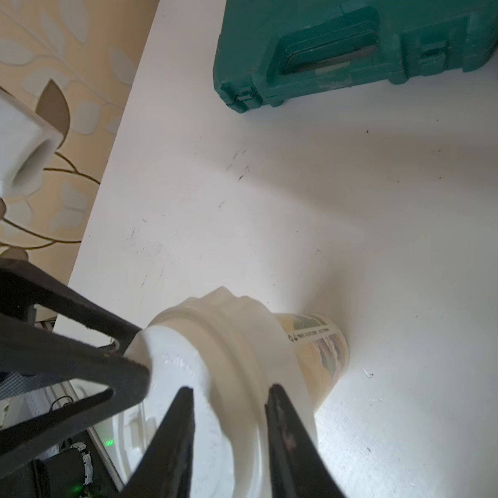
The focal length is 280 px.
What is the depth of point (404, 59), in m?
0.23
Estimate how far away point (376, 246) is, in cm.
24.2
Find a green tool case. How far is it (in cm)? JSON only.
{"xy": [294, 47], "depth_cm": 27.8}
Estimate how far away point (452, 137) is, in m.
0.22
